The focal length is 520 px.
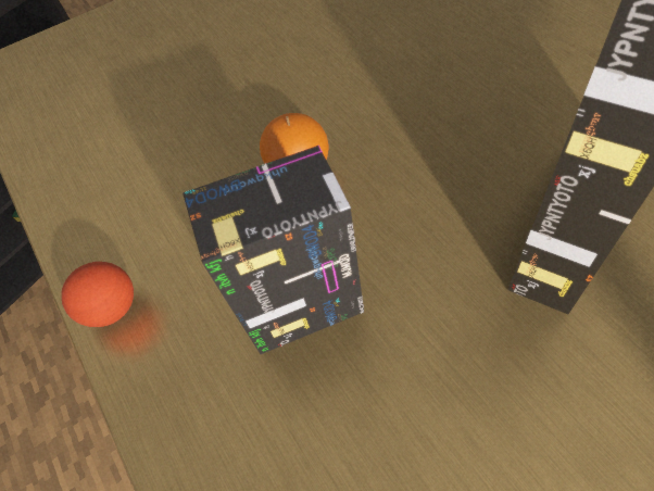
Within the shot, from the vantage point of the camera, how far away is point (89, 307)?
44.0cm

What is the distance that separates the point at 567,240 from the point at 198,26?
22.32 inches

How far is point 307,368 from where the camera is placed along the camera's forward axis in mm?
439

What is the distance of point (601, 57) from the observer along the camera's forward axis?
0.240 metres

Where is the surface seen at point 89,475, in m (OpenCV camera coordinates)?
(-0.584, 0.566, 1.344)

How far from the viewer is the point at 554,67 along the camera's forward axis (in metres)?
0.590

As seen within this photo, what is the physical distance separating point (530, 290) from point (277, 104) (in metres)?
0.352

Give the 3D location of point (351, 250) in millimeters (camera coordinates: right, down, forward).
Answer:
(17, 3, 366)

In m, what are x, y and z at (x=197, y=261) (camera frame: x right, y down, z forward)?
(-0.124, 0.015, 0.507)

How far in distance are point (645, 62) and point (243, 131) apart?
435mm

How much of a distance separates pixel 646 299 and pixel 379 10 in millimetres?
481

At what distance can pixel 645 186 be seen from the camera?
28.7 cm

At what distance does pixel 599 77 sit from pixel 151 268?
412mm

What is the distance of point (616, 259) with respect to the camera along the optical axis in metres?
0.457

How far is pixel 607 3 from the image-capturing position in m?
0.640

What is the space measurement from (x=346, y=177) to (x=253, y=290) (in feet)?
0.710

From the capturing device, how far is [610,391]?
0.401 meters

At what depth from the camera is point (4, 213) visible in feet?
5.318
